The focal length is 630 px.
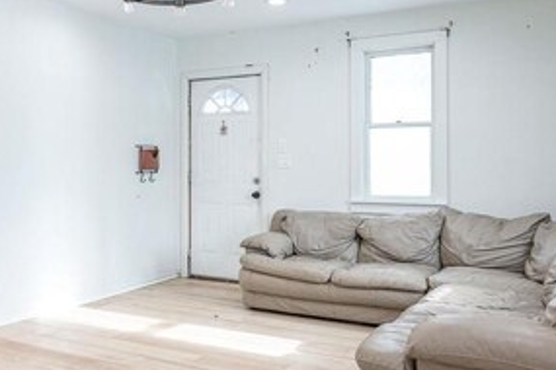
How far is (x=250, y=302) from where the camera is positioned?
5.33m

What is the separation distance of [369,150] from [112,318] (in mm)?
2793

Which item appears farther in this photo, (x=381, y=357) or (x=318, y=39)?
(x=318, y=39)

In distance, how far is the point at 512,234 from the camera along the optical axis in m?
5.23

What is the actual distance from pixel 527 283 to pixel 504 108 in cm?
165

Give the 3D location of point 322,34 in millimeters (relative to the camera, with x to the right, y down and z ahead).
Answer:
(386, -1420, 6161)

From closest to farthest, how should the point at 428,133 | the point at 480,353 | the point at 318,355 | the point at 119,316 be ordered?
the point at 480,353
the point at 318,355
the point at 119,316
the point at 428,133

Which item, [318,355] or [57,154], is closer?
[318,355]

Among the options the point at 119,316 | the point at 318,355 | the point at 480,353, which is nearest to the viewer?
the point at 480,353

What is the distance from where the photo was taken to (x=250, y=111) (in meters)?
6.46

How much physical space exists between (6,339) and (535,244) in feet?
12.5

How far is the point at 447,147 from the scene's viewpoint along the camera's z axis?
581 centimetres

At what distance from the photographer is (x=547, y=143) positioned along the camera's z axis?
557 cm

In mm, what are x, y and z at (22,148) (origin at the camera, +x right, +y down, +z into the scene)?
(-1979, -281, 4653)

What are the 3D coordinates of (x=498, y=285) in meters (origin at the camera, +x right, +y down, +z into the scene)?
(1.38, 0.65, 4.52)

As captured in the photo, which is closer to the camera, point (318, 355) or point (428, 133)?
point (318, 355)

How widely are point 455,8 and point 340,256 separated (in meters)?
2.30

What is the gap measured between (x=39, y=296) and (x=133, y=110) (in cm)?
210

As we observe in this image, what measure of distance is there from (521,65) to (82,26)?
11.9ft

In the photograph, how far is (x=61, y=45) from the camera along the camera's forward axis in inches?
200

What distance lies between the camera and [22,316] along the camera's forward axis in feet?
15.2

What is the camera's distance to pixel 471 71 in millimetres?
5742

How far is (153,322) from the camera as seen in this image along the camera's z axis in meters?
4.75
